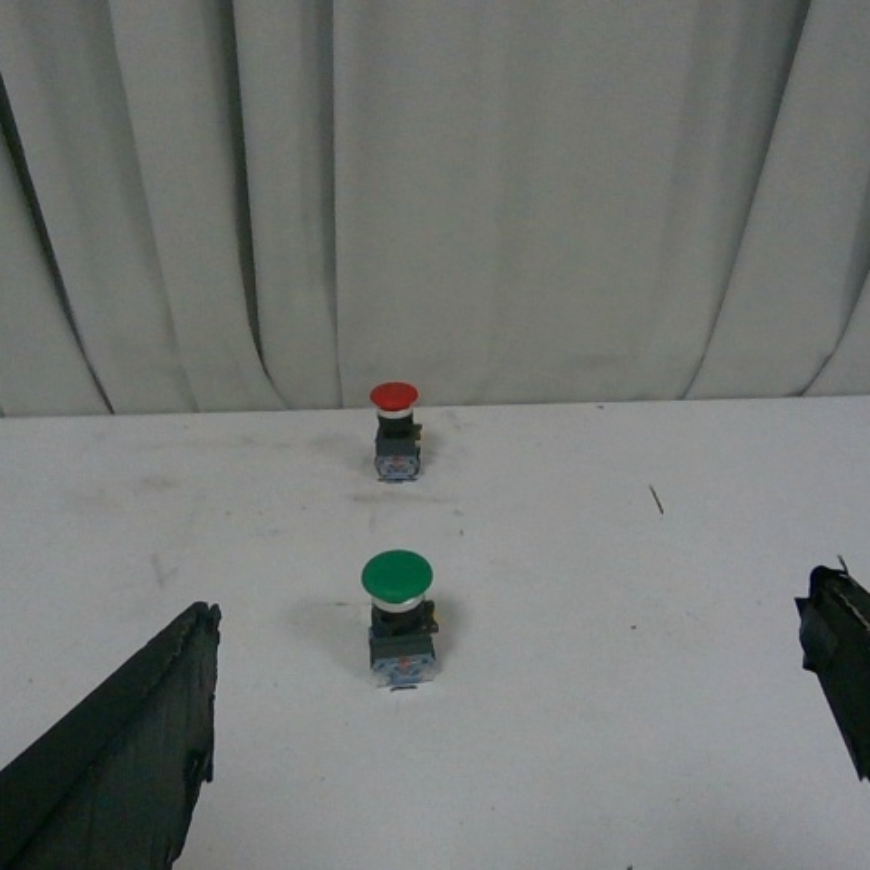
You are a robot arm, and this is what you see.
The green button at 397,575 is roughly 4 cm across.
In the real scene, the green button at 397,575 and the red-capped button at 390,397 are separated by 22 cm, point to point.
